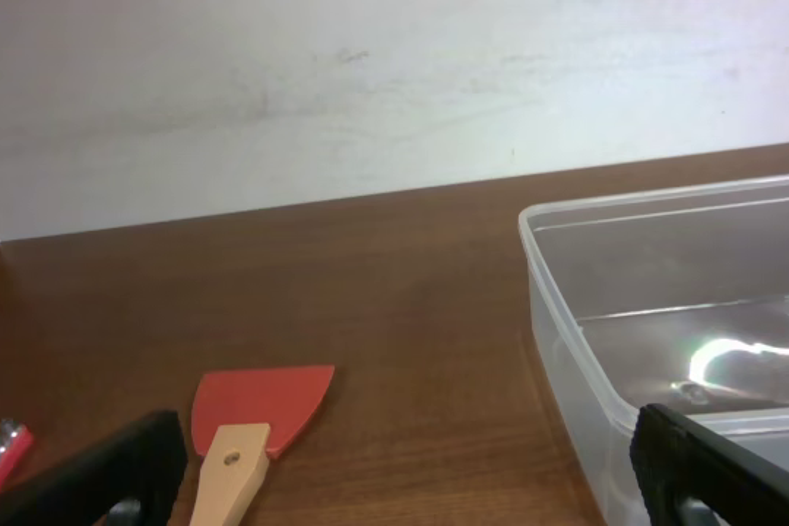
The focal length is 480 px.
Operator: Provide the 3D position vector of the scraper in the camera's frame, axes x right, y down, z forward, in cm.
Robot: (-10.3, 9.2, 31.2)
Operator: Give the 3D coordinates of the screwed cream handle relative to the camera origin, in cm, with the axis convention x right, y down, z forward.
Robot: (-10.2, 11.7, 26.9)
